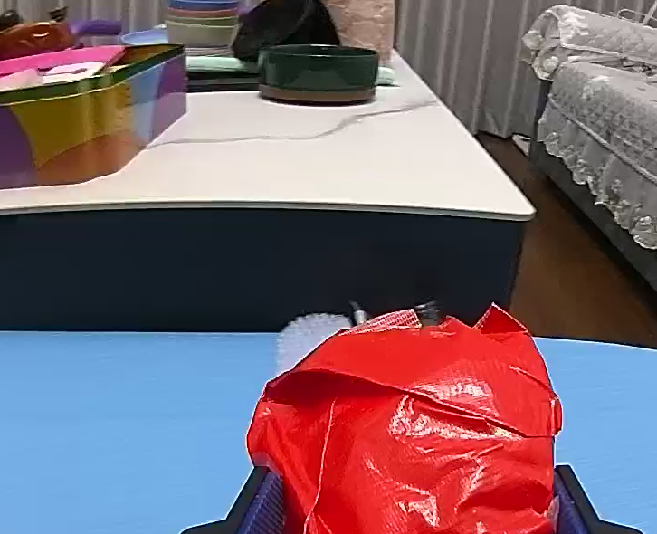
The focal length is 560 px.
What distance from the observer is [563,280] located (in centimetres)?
113.2

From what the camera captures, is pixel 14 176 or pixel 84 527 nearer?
pixel 84 527

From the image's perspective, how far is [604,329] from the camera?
95.8 cm

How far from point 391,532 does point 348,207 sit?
0.862 feet

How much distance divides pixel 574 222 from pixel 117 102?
52.14 inches

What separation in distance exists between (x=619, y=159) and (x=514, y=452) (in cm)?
121.9

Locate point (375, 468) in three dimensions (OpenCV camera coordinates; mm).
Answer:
(9, 39, 104)

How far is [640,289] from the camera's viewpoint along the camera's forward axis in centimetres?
110.4

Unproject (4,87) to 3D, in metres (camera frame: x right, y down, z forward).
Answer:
(-0.239, -0.136, 0.344)

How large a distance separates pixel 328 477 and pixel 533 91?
219.9 centimetres

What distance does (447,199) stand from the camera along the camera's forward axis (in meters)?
0.353

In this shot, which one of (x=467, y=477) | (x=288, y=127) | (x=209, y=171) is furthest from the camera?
(x=288, y=127)

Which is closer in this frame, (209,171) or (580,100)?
(209,171)

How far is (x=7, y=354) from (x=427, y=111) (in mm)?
489

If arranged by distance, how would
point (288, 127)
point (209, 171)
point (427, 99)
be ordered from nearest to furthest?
point (209, 171), point (288, 127), point (427, 99)

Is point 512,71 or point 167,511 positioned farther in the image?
point 512,71

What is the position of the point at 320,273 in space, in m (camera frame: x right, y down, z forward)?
(-0.005, 0.004, 0.360)

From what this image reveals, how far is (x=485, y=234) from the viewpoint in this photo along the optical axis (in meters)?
0.348

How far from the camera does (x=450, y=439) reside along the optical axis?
10.5 cm

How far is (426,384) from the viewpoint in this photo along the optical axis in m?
0.115

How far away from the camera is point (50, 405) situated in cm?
31.4

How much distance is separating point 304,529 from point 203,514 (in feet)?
0.567

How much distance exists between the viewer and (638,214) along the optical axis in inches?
40.47
